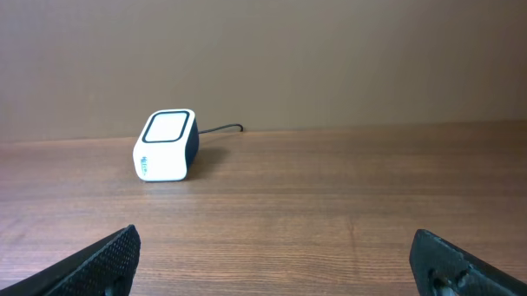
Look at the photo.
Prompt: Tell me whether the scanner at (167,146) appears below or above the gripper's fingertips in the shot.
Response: above

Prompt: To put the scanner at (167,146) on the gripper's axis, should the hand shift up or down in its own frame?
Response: down

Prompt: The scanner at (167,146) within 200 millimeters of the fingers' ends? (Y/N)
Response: N

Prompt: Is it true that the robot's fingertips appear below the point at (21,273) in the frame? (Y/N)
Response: N

